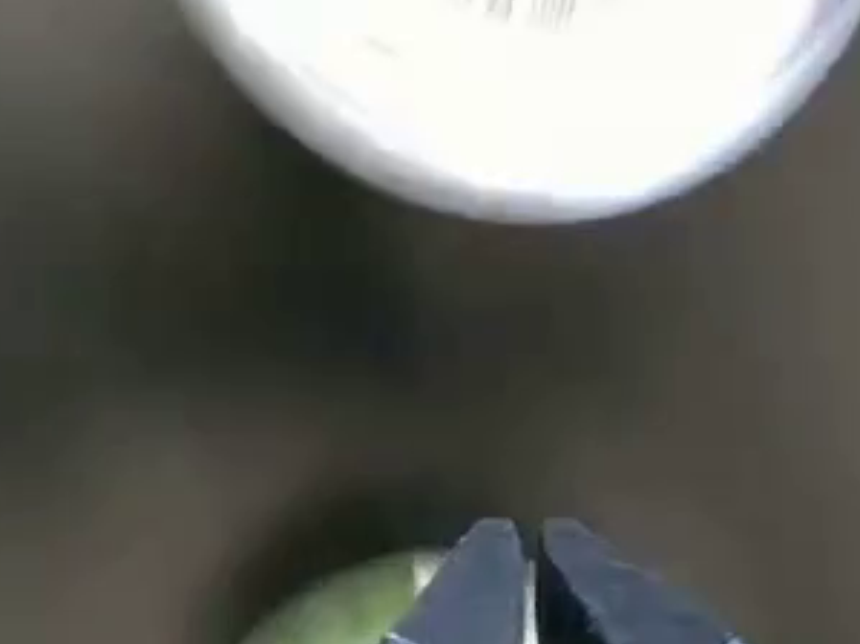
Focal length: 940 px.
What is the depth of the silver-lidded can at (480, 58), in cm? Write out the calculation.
Physical size ~ 9.5 cm
Opposite edges: (222, 58), (835, 58)
Size in the image = 835 - 222 = 613 px
Depth = focal length * physical size / size in the image = 940 * 9.5 / 613 = 14.6 cm
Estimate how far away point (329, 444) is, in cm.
14.7
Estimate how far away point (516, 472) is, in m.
0.156
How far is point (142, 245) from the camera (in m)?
0.133
